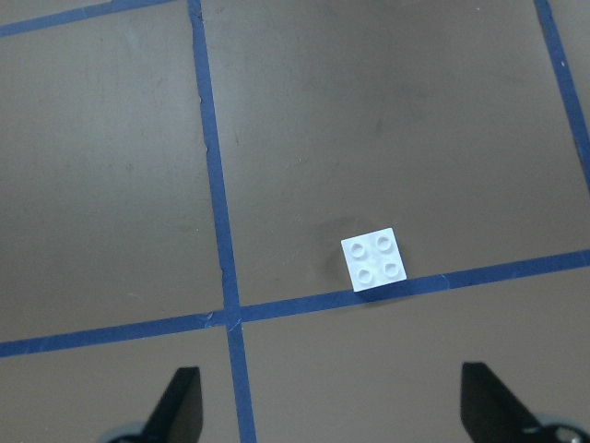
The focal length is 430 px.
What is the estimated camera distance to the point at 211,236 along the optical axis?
28.5 centimetres

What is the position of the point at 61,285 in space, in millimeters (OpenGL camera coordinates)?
(-159, -43, -289)

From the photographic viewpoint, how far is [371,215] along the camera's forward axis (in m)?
0.277

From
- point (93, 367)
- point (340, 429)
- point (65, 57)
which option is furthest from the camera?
point (65, 57)

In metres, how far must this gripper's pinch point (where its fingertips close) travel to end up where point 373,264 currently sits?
0.104

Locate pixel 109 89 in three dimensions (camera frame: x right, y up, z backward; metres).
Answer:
(-0.136, 0.096, -0.310)

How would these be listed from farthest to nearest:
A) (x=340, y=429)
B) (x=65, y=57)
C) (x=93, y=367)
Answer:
(x=65, y=57), (x=93, y=367), (x=340, y=429)

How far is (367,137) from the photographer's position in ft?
0.938

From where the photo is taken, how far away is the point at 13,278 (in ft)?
0.962

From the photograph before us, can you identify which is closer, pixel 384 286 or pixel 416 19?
pixel 384 286

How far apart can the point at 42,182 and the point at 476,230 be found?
11.66 inches

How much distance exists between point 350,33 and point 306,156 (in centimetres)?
9.3

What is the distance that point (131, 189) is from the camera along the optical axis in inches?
11.63

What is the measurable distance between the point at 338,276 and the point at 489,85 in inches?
6.34

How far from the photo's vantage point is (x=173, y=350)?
27.5 cm

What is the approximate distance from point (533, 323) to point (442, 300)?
5.4 cm

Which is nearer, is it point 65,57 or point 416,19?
point 416,19

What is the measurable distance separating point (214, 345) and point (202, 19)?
230 mm

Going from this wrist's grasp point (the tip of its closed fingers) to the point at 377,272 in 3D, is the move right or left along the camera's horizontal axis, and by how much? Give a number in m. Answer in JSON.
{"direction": "right", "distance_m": 0.036}

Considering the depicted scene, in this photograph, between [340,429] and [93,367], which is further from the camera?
[93,367]

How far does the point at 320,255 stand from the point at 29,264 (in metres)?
0.200

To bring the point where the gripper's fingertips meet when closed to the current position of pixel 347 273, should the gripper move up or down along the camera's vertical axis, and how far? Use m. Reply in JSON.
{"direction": "up", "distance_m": 0.025}

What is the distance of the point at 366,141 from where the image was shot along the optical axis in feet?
0.937

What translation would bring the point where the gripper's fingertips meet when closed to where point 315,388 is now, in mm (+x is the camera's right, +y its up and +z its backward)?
(0, -45, -103)

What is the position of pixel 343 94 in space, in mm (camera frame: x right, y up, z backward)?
(32, 87, -292)

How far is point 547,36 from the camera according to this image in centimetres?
28.5

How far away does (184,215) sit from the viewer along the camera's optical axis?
0.948ft
